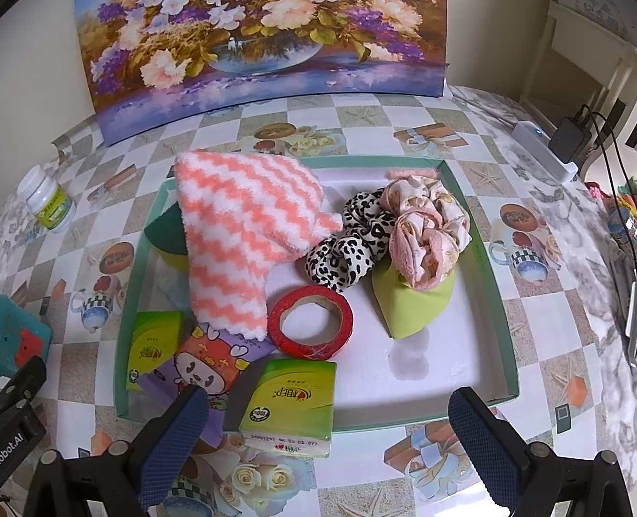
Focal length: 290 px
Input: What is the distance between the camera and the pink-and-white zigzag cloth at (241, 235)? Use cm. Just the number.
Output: 16.9
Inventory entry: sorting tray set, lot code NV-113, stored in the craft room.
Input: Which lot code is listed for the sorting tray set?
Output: The sorting tray set is listed with lot code NV-113.
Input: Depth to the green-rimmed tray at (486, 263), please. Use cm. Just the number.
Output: 20.4
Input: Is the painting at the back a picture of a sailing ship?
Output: No, it shows flowers.
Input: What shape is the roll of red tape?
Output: It is a round ring with an open hole in the middle.
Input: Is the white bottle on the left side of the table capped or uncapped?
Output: Capped.
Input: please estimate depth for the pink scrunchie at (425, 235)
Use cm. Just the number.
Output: 17.5
